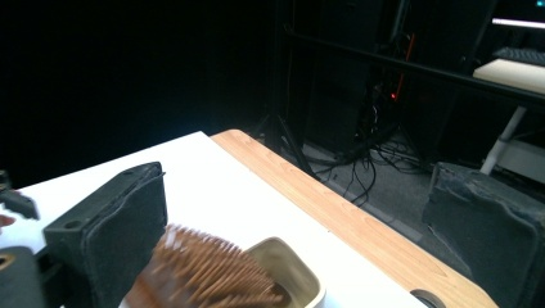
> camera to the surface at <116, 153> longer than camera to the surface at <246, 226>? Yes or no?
Yes
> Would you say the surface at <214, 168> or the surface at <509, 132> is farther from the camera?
The surface at <509, 132>
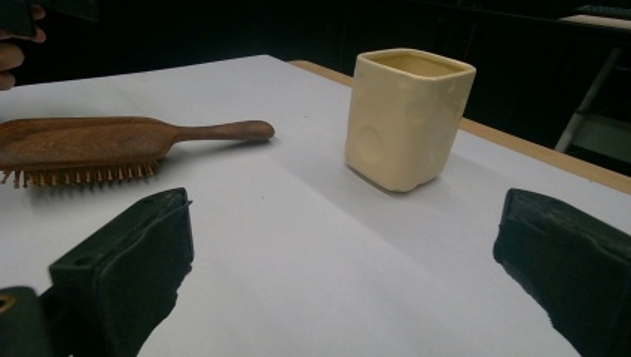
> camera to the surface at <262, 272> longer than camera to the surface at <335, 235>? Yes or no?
No
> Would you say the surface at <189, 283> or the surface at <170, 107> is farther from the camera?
The surface at <170, 107>
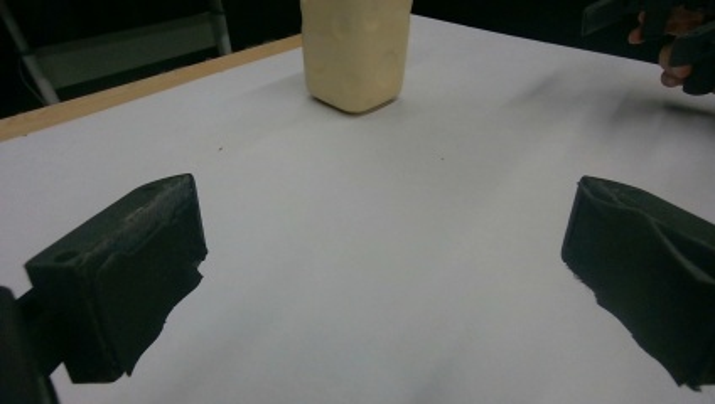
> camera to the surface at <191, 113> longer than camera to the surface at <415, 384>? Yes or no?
Yes
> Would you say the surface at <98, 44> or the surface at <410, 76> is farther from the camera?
The surface at <98, 44>
